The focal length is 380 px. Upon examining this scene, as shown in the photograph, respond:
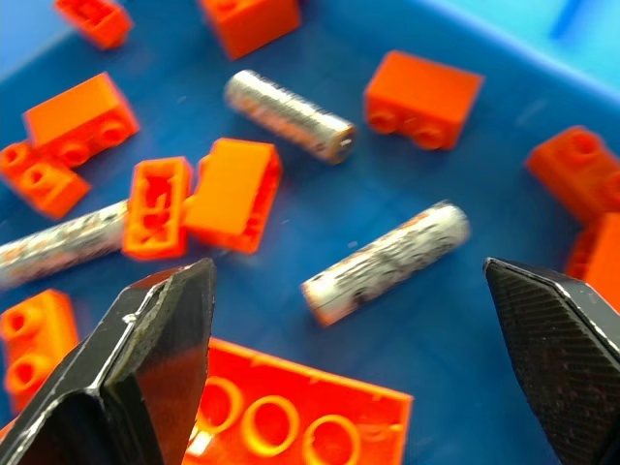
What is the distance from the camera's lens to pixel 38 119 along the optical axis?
13.8cm

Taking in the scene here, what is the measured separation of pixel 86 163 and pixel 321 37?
0.107 metres

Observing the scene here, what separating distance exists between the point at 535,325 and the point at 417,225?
43 millimetres

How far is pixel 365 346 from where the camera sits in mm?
112

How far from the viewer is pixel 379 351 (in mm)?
111

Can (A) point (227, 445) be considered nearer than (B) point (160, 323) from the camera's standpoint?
No

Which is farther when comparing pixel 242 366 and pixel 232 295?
pixel 232 295

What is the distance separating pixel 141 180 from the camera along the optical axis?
12.4cm

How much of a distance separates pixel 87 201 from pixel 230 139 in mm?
58

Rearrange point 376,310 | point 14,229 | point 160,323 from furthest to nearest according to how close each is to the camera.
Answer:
point 14,229, point 376,310, point 160,323

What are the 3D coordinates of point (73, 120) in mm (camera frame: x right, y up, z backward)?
(-84, 41, -137)

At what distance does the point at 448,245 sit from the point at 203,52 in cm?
12.8

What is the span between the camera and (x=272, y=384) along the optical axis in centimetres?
10.0

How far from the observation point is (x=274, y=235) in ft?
0.425

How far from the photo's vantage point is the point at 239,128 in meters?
0.147

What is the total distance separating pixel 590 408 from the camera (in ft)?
0.202

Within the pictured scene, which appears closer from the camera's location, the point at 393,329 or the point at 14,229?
the point at 393,329

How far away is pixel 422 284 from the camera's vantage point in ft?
0.382

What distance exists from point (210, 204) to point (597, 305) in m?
0.098

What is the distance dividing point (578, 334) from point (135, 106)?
164mm

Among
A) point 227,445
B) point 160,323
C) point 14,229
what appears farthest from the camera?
point 14,229

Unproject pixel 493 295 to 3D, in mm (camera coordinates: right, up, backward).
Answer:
(46, -15, -93)

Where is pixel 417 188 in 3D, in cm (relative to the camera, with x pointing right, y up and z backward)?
(3.7, 1.5, -12.9)
